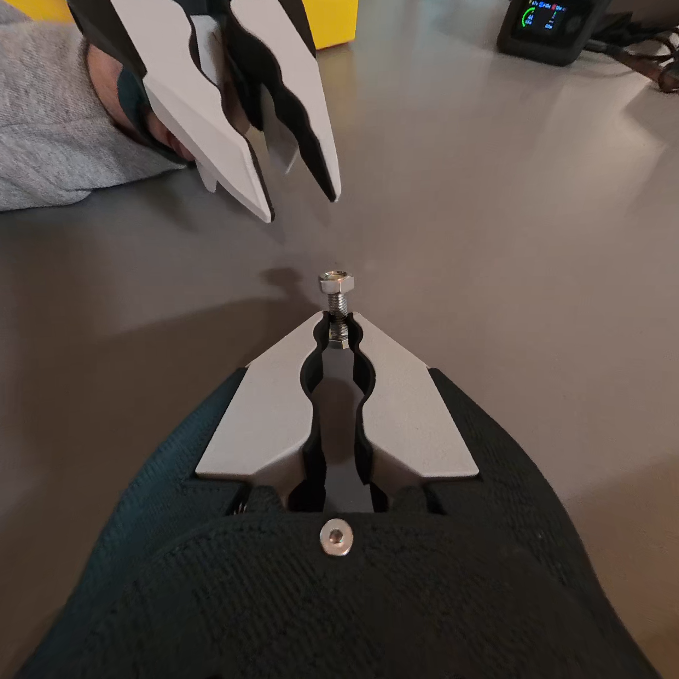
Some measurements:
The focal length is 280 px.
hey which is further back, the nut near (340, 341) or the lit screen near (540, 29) The lit screen.
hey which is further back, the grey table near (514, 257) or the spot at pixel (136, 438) The grey table near (514, 257).
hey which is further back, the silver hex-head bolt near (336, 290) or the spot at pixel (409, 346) The spot at pixel (409, 346).
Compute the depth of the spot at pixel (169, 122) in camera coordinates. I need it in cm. 11.6 cm.
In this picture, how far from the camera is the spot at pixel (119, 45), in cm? 10.6 cm.
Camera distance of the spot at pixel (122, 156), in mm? 197 mm.
